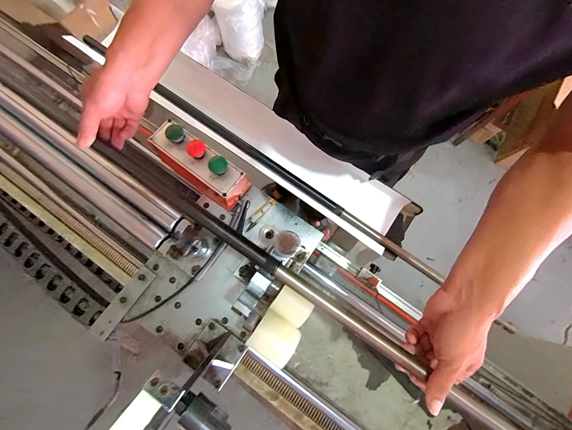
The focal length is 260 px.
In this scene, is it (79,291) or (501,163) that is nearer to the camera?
(79,291)

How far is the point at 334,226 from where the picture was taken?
4.686 ft

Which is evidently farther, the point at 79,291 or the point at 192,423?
the point at 79,291

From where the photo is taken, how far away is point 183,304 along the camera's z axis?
1.892 feet

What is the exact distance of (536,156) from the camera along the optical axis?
32.7 cm

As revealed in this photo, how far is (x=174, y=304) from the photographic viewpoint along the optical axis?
0.573 meters

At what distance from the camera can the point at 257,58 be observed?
68.20 inches

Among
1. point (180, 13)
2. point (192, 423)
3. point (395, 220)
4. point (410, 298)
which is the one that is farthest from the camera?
point (410, 298)

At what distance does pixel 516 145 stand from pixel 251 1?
66.05 inches

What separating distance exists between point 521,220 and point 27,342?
2.205m

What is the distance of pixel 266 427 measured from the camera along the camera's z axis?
121.4 cm

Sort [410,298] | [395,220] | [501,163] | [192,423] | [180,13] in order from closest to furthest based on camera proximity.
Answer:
[192,423] < [180,13] < [395,220] < [410,298] < [501,163]

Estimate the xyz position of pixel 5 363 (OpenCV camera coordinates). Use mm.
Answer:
(-1532, 812, 1404)

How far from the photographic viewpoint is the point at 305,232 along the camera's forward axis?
0.618 m

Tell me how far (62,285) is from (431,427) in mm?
929

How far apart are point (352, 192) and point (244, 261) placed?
58.0cm

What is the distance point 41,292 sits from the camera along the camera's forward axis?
5.157ft

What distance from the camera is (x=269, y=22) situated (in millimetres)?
1729

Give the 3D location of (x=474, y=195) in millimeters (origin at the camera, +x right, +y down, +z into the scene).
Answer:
(1162, -118, 1581)

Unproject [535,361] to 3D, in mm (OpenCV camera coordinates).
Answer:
(811, 474, 834)

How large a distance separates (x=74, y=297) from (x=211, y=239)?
0.338 meters

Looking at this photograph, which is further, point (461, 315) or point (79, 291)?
point (79, 291)

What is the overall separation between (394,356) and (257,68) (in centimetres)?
187.5
